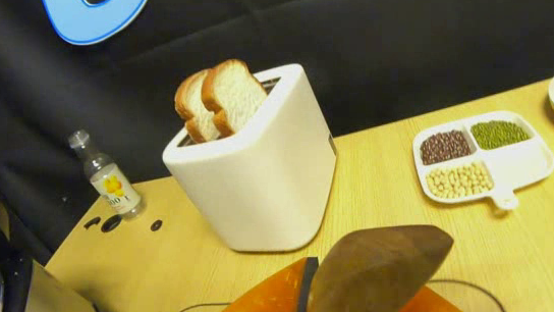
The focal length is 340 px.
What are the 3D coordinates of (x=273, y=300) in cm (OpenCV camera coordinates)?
(-0.3, 5.8, 10.6)

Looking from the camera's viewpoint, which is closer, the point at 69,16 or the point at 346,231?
the point at 346,231

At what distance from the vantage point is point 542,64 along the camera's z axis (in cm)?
48.7

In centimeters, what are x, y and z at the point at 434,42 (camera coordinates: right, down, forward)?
(27.5, -22.6, 49.6)

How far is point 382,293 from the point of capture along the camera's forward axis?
0.075 m

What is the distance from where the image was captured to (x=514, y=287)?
0.199 m

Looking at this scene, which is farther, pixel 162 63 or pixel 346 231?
pixel 162 63

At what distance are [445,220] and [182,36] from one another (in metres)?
0.523

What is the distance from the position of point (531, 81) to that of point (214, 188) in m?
0.650

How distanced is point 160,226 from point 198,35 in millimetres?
372

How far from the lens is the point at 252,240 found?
1.142ft

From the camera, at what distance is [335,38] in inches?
20.17

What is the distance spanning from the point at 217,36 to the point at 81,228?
537 millimetres

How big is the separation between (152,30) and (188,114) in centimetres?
34.0

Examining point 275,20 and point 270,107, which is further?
point 275,20

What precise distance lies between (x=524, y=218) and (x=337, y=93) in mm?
401

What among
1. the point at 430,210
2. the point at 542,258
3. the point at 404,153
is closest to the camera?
the point at 542,258

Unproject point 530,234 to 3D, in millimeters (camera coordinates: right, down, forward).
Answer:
(230, 94, 231)

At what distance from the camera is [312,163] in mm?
356

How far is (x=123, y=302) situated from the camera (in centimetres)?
36.9

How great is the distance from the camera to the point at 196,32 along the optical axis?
0.527 m

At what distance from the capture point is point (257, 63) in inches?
21.67

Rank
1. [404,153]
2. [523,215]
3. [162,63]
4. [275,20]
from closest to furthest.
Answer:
[523,215] → [404,153] → [275,20] → [162,63]
